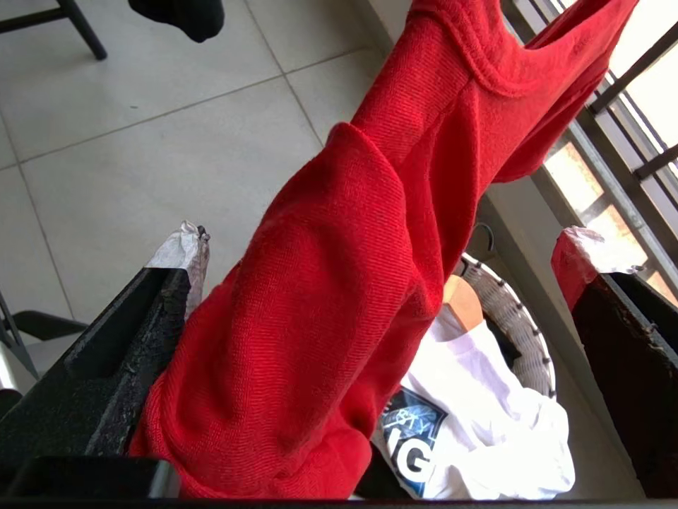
Q: depth of the point at 538,211
(in inches)
A: 29.8 inches
Q: Tell me the distance from the viewpoint to the point at 310,55. (in inches)
A: 42.0 inches
Q: What is the direct line distance between the point at 617,143 and the point at 538,211? (in inches)
A: 6.0 inches
Q: Estimate depth: the point at 252,166. (in inches)
A: 38.1 inches
Q: Give me the difference in range between the point at 331,51 and the point at 476,358, the first being farther. (in inches)
A: 20.2 inches
Q: Please give distance of the point at 476,358 from the point at 452,383. (in inches)
A: 1.7 inches
